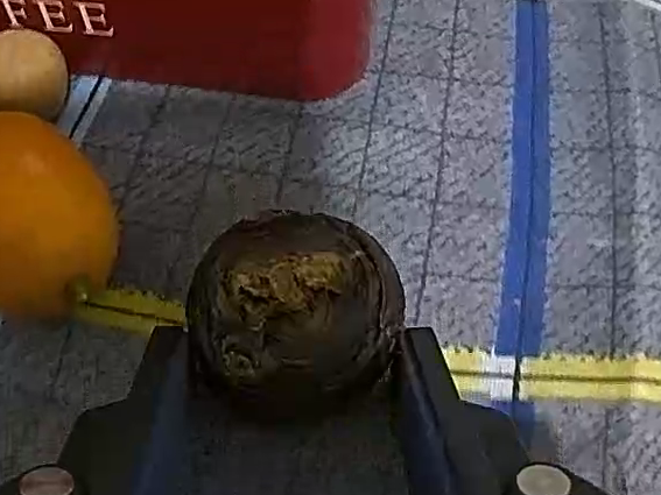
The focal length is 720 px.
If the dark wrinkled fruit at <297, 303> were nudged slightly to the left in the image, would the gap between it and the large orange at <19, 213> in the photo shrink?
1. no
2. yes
2. yes
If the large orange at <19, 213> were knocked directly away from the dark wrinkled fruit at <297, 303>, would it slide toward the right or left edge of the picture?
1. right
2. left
2. left
